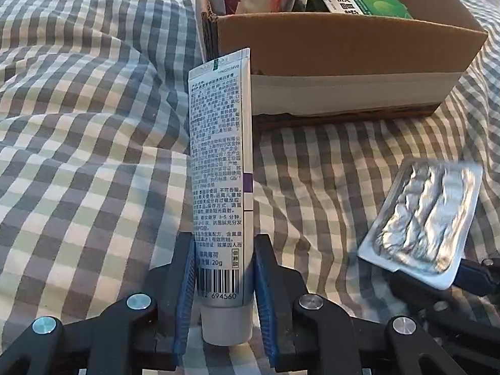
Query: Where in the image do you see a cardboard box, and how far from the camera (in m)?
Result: (341,40), 0.167 m
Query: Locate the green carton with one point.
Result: (376,2)
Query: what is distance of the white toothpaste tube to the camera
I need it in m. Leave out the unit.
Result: 0.112
